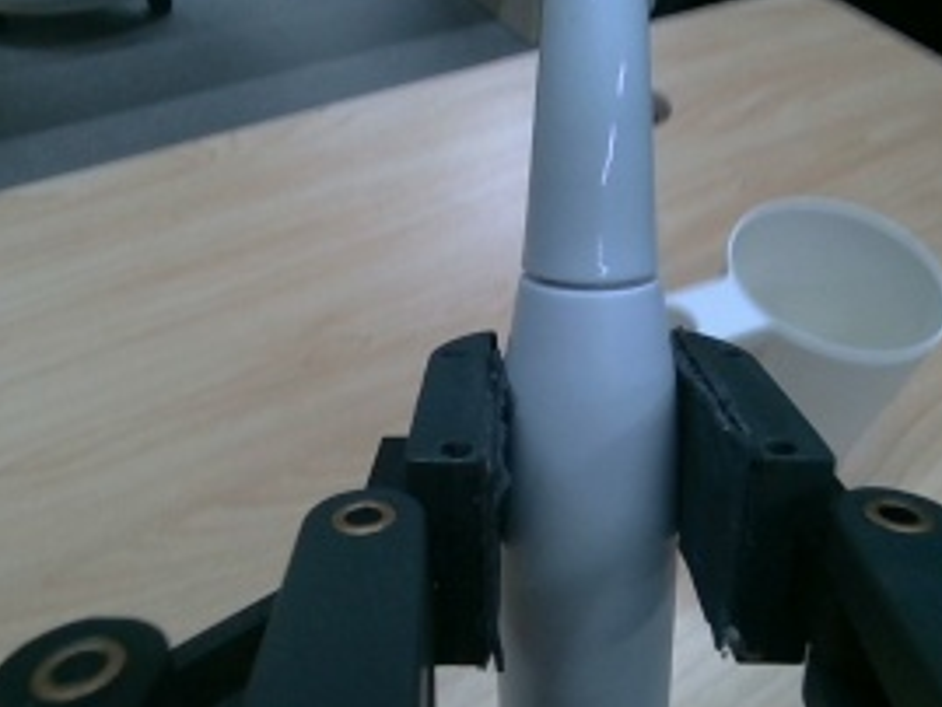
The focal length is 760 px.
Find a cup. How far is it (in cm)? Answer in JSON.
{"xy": [831, 292], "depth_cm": 29.4}
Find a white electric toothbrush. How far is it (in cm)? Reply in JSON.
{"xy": [590, 523], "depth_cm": 8.8}
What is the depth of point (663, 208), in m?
0.422
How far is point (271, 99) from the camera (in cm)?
148.4
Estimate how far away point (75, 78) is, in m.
1.497
